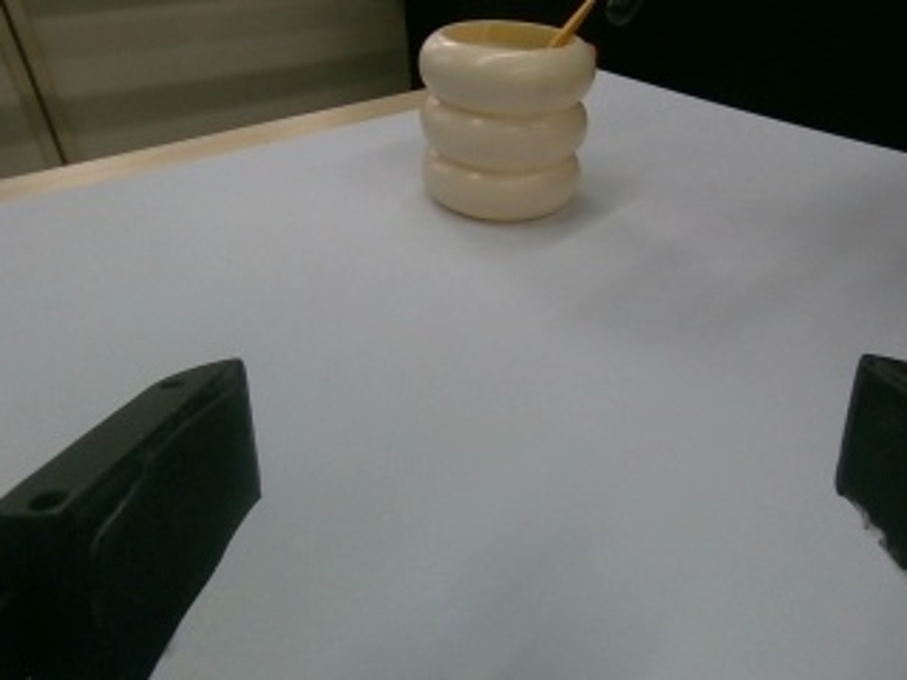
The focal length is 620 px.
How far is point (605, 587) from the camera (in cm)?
18.8
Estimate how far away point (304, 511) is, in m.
0.206
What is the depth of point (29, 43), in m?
1.219
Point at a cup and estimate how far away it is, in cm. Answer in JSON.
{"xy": [508, 83], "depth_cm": 32.6}
